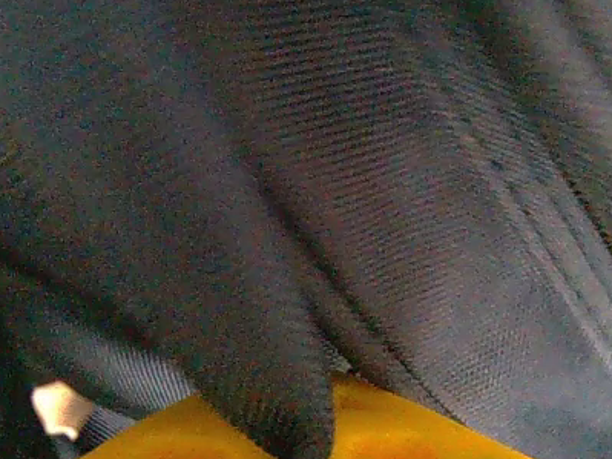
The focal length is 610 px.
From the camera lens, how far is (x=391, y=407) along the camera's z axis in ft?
0.26

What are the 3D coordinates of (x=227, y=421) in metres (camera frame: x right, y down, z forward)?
(-0.010, 0.023, 0.075)

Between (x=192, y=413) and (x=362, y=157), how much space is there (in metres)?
0.04

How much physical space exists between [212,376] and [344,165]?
3.2 cm

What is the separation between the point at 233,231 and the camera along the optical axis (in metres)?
0.07

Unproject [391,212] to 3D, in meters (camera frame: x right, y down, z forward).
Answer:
(0.012, -0.003, 0.088)

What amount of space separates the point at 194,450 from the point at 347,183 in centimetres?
3.9

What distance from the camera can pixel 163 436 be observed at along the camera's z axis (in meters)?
0.07

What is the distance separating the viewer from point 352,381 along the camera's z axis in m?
0.09

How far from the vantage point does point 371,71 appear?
8.2 cm

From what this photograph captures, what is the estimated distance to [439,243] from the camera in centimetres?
9.3

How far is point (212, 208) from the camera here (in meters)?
0.07

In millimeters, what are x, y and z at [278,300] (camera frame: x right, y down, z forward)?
(-3, 8, 72)

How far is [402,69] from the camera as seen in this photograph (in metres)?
0.08

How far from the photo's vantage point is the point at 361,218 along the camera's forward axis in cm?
8.6
